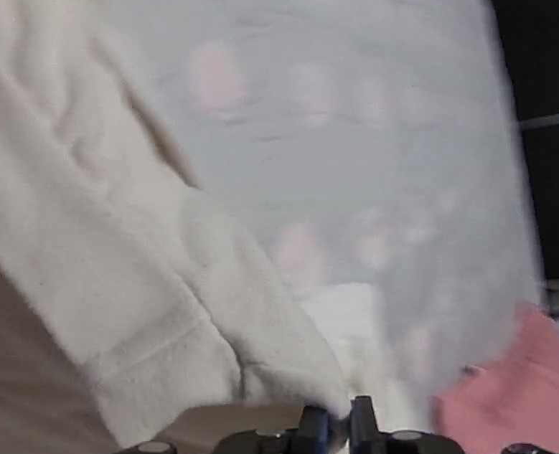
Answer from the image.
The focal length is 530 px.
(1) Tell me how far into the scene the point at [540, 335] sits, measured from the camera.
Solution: roughly 107 cm
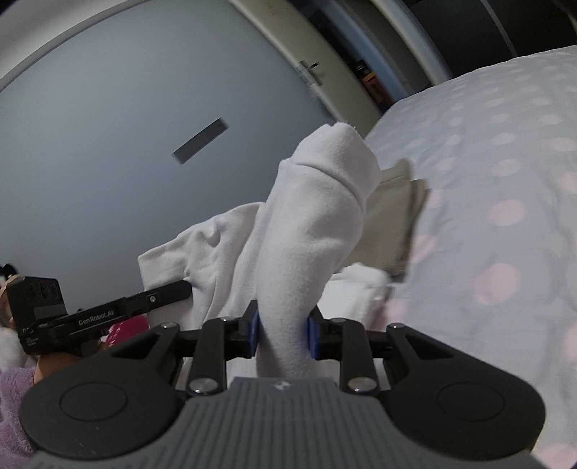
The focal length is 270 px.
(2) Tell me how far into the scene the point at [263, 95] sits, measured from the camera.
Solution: roughly 178 cm
